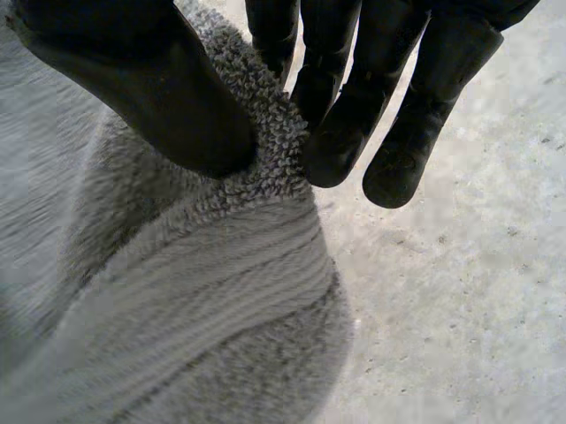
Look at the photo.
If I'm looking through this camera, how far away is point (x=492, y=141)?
Maybe 59.4 centimeters.
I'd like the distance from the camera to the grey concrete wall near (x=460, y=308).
Roughly 49.9 centimeters.
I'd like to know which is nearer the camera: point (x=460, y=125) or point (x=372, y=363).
Point (x=372, y=363) is in front.
